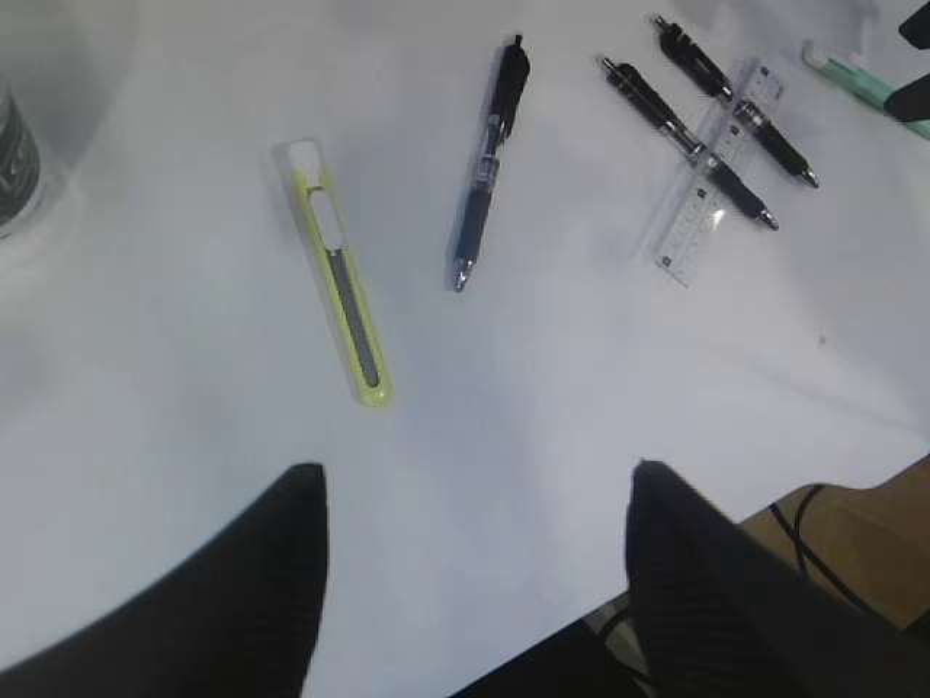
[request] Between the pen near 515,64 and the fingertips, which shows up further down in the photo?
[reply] In the photo, the fingertips appear further down.
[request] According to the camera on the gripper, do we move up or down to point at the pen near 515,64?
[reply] Up, in the camera frame.
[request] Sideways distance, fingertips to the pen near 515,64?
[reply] From here, 0.9 inches to the right.
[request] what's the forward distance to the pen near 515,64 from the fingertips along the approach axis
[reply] 12.1 inches or so.
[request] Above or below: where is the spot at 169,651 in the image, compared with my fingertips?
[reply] The spot at 169,651 appears below the fingertips in the image.
